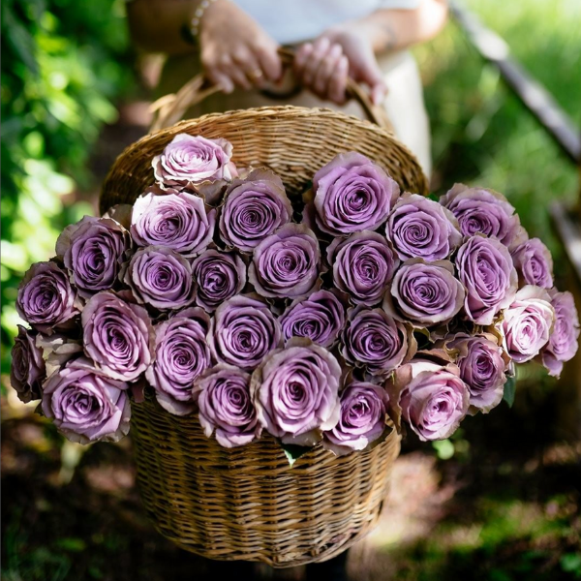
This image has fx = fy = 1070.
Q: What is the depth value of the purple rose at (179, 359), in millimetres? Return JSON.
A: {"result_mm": 905}
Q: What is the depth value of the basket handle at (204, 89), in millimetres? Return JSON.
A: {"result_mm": 1162}
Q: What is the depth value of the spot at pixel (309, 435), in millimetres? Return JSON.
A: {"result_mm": 891}
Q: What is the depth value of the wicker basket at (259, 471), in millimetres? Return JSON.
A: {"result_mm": 951}
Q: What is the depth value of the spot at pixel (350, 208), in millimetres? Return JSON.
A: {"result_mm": 950}
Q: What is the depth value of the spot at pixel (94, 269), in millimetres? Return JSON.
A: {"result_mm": 935}
